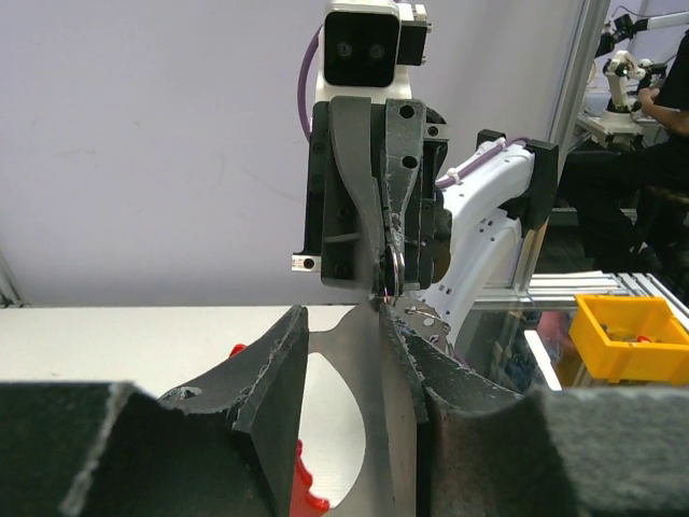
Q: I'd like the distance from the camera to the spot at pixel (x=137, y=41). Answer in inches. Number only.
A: 22.8
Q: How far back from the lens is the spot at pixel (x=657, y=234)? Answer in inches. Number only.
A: 68.8
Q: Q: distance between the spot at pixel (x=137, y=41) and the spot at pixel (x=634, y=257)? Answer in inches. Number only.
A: 75.9
